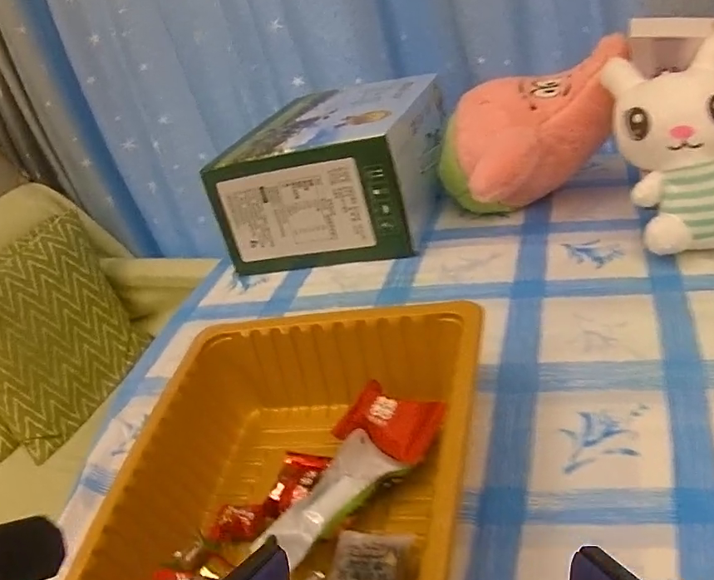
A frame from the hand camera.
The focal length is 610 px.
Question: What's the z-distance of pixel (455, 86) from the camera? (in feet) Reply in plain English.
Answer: The estimated depth of pixel (455, 86) from the camera is 2.9 feet.

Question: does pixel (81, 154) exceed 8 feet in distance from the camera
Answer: nope

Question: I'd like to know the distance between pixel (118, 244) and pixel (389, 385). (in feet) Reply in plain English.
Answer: Going straight from pixel (118, 244) to pixel (389, 385) covers 3.9 feet.

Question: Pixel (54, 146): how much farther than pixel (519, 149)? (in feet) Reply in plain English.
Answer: Depth-wise, pixel (54, 146) exceeds pixel (519, 149) by 2.6 feet.

